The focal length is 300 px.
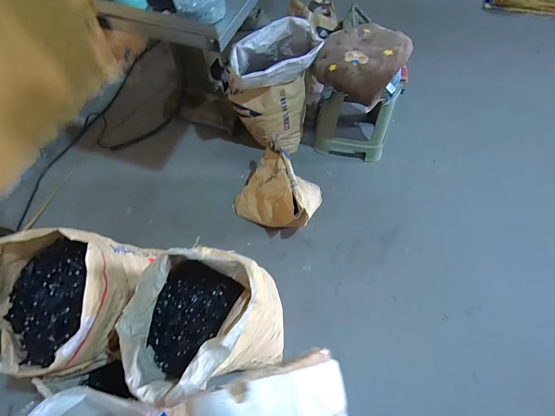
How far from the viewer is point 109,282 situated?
80.9cm

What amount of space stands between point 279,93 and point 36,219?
1.348m

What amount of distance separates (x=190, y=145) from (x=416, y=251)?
1320 millimetres

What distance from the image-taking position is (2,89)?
1482 millimetres

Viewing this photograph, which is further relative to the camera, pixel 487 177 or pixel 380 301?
pixel 487 177

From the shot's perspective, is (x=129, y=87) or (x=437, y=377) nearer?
(x=437, y=377)

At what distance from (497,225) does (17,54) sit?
2609 mm

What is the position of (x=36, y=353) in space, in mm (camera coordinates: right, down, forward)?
(-656, 396, 825)

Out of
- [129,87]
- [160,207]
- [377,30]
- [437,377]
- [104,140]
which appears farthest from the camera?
[129,87]

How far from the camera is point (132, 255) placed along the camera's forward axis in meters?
1.042

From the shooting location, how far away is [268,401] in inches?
10.70

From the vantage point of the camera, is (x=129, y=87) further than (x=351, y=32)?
Yes

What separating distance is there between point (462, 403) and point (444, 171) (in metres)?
1.138

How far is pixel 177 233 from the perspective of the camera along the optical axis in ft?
4.920

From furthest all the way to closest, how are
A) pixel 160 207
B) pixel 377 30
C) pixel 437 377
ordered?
pixel 160 207
pixel 377 30
pixel 437 377

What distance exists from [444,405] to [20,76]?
7.973ft

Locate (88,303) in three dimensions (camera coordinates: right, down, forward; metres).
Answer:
(-0.451, 0.228, 0.724)

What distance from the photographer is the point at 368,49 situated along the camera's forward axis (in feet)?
4.262

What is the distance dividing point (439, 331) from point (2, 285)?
150.8 cm

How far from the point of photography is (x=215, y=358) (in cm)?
66.5

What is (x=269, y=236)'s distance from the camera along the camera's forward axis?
1442 mm

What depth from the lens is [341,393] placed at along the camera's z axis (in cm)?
32.1

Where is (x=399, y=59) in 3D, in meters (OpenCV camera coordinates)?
(0.519, -0.634, 1.292)
